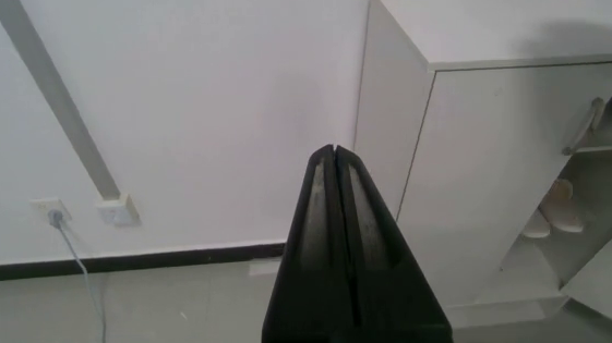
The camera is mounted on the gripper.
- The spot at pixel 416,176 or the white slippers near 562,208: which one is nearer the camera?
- The spot at pixel 416,176.
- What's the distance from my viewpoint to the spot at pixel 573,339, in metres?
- Around 0.928 m.
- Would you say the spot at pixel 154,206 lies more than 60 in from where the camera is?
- No.
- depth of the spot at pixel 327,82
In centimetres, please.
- Around 68.6 cm.
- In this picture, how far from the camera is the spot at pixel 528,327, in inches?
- Around 37.1 in.
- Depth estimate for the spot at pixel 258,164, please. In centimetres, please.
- Around 81.5 cm.
